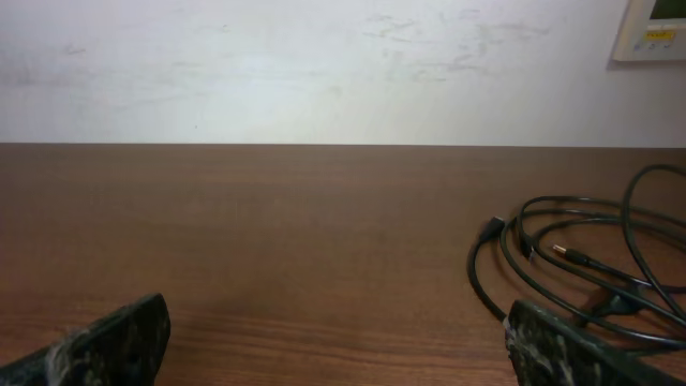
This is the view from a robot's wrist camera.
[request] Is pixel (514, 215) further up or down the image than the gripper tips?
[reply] Pixel (514, 215) is further up in the image.
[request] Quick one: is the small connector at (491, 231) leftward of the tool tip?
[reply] no
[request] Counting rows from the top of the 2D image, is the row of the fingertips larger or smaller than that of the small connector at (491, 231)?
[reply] The row number is larger for the fingertips.
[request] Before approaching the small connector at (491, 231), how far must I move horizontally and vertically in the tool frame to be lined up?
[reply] It's 0.167m to the right and 0.129m down.
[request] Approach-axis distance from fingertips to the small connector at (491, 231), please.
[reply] I'd say 0.263m.
